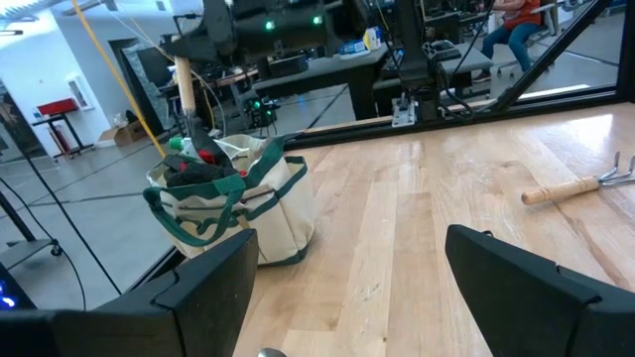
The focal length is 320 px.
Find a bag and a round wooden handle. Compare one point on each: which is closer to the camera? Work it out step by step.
Bag: pixel (261, 201), depth ~ 32.9 cm
Round wooden handle: pixel (548, 193), depth ~ 37.8 cm
Comparison: 32.9 < 37.8
Answer: bag
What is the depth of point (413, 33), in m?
0.64
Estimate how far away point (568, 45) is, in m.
0.59
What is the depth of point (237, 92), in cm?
452.8
